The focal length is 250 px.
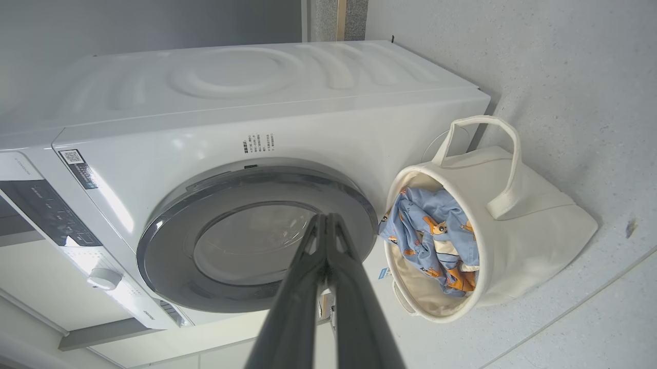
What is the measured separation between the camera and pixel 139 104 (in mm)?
407

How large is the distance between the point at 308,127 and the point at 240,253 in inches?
12.75

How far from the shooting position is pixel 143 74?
494 millimetres

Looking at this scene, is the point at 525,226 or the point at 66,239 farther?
the point at 66,239

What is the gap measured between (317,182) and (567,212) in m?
0.37

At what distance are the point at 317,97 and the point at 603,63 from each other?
15.77 inches

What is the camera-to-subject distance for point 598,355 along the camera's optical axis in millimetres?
362

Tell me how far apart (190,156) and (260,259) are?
0.969 feet

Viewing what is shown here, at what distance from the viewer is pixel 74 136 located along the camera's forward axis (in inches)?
13.71

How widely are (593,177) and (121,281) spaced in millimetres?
916

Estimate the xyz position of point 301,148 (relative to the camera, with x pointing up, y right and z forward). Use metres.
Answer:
(0.093, -0.045, 0.425)

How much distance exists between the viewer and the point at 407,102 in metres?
0.43

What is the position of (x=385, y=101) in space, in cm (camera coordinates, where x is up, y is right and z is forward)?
(17.6, 9.9, 43.1)

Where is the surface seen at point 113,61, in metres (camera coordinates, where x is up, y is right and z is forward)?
(0.308, -0.463, 0.528)

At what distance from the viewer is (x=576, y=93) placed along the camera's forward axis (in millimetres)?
345

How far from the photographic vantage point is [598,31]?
0.30 meters

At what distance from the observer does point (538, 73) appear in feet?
1.28

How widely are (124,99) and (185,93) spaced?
0.10 meters

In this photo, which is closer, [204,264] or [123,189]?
[123,189]

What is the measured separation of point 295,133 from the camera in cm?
40.7
